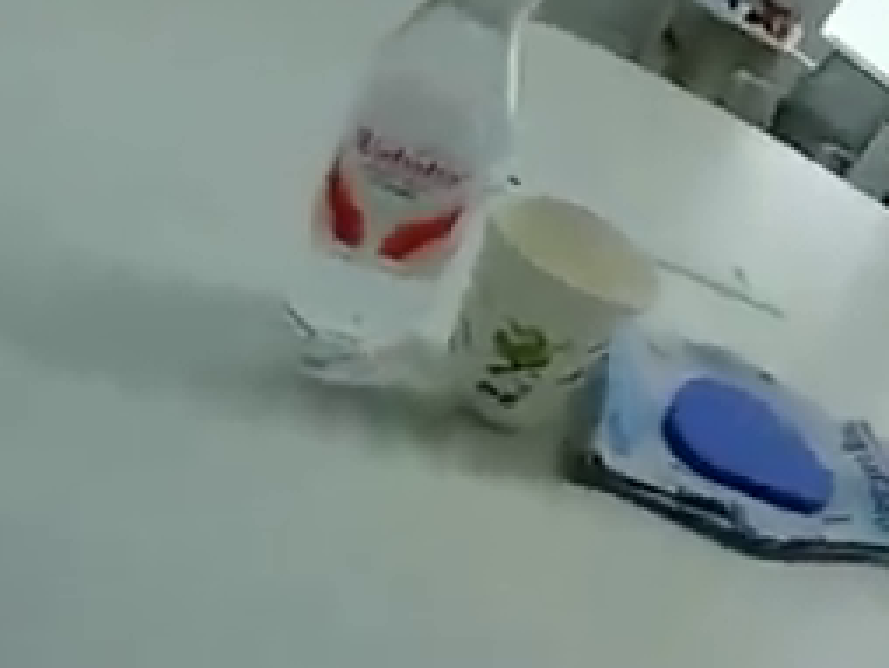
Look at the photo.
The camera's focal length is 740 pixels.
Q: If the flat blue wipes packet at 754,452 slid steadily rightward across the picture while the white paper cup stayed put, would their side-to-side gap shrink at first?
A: No
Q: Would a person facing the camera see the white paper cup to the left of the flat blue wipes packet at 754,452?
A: No
